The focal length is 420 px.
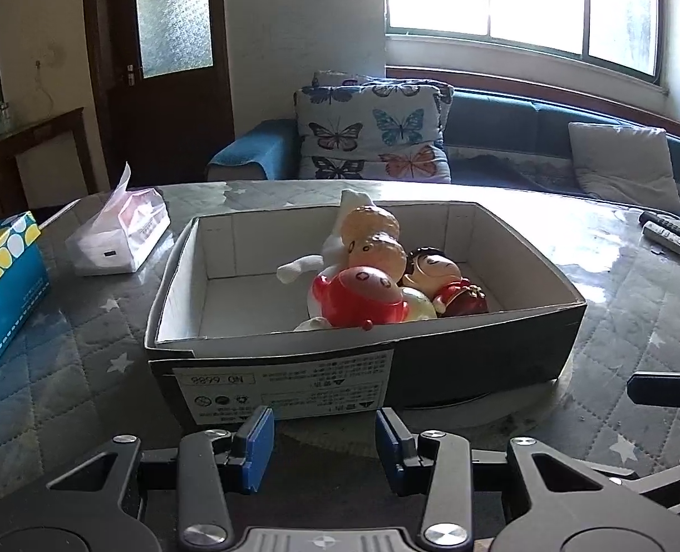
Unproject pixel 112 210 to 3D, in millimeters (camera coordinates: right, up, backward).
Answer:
(-250, 78, -406)

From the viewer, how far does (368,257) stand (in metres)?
0.28

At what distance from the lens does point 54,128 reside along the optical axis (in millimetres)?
1814

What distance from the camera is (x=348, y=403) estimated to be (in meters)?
0.24

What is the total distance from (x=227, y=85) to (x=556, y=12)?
2.19m

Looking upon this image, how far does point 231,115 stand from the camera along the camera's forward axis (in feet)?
6.49

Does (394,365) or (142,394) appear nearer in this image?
(394,365)

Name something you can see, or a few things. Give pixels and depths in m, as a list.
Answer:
- quilted grey table cover [62,366]: 0.287 m

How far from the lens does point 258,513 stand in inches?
7.55

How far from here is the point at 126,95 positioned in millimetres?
2103

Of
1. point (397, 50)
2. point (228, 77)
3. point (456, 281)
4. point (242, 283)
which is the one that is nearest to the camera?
point (456, 281)

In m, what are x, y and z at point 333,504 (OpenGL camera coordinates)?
(-0.003, -0.122, -0.198)

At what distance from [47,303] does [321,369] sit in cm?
34.7

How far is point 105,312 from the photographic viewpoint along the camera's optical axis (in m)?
0.35

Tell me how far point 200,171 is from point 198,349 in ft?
7.46

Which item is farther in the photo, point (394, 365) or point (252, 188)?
point (252, 188)

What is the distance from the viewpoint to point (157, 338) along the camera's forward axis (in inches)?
8.22

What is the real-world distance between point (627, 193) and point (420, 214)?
5.732 ft
